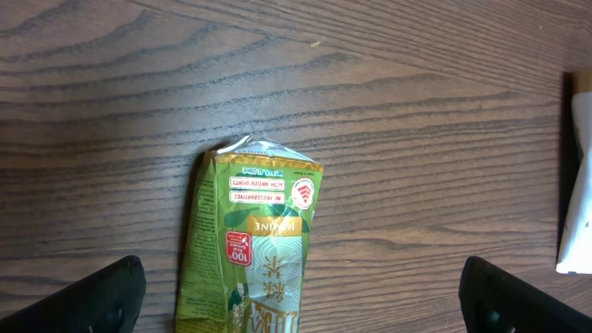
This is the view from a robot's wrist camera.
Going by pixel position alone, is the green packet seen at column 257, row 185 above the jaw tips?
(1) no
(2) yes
2

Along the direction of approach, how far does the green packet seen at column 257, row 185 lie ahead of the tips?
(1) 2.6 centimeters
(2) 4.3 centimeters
2

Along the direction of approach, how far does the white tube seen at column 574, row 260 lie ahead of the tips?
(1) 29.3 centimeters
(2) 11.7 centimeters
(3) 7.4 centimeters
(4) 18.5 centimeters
4

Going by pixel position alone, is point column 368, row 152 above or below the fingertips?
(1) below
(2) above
2

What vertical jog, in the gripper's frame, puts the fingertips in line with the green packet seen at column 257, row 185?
0.7 centimeters up

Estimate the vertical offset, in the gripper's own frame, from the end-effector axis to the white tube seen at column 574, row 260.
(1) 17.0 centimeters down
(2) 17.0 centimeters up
1

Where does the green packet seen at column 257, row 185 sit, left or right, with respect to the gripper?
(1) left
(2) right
1

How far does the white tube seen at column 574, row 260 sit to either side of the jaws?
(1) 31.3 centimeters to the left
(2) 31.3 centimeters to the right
2

